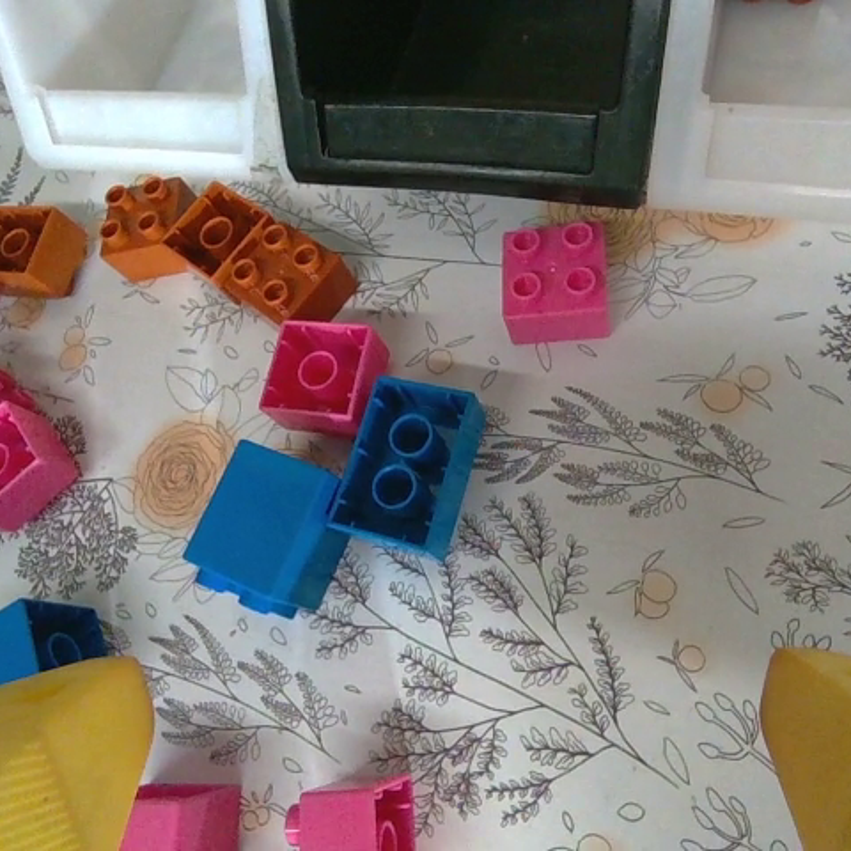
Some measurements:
The pink brick at (555, 291) sideways from the fingers: how far? (Unit: centimeters) Digits only. Positive means right. 3
Could you work out how far sideways the hand has to go to line up with the diamond-turned brown-orange lego at (31, 249)? (Unit: centimeters) Digits only. Count right as positive. -17
In the direction the gripper is pointing, how far off is the magenta brick at (327, 364)? (Unit: centimeters) Digits only. 14
Looking at the image, does the magenta brick at (327, 364) sit to the right of the end effector? Nope
What is the vertical displacement of the diamond-turned brown-orange lego at (31, 249) from the gripper axis in the tool frame? (Unit: centimeters) Digits only. Count down as positive. -2
